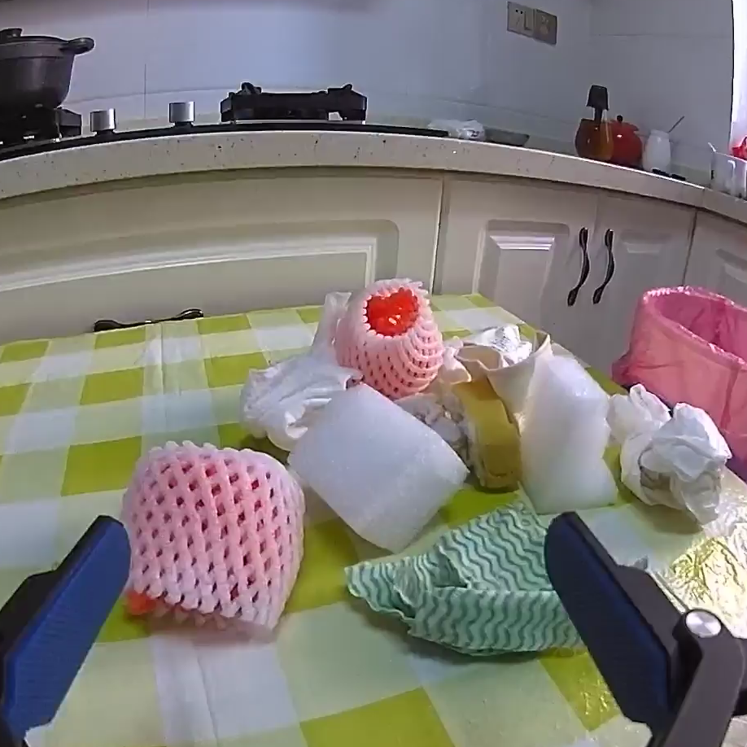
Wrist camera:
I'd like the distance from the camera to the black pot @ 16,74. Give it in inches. 20.0 in
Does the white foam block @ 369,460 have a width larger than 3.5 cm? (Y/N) Y
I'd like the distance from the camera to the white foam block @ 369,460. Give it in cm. 23.9 cm
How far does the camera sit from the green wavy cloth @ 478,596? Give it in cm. 18.7 cm
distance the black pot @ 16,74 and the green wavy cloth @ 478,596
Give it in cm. 80.3 cm
